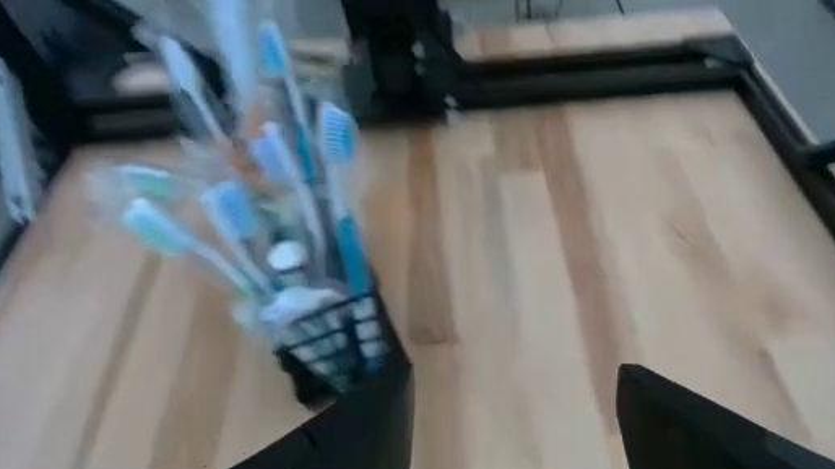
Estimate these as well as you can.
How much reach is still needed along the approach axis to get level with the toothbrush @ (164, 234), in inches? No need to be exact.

5 inches

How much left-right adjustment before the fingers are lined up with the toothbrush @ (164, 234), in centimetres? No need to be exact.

left 15 centimetres

